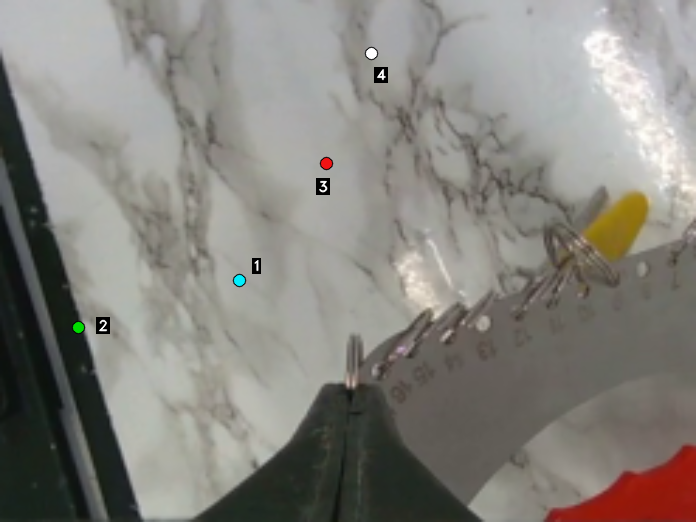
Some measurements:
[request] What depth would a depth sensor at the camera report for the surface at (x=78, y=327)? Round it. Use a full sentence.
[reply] Relative to the camera, the surface at (x=78, y=327) sits at a depth of 14 inches.
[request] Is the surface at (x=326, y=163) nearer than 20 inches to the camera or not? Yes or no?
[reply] yes
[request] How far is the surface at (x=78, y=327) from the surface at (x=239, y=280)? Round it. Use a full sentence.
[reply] In the real scene, the surface at (x=78, y=327) and the surface at (x=239, y=280) are separated by 4 inches, point to point.
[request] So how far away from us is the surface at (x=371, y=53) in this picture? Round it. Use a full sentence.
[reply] The surface at (x=371, y=53) appears at a camera distance of 11 inches.
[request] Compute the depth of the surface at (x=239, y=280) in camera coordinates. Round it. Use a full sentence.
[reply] The surface at (x=239, y=280) has a depth from the camera of 12 inches.
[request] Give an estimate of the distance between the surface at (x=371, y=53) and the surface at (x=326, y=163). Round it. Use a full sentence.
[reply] The actual distance between the surface at (x=371, y=53) and the surface at (x=326, y=163) is close to 2 inches.
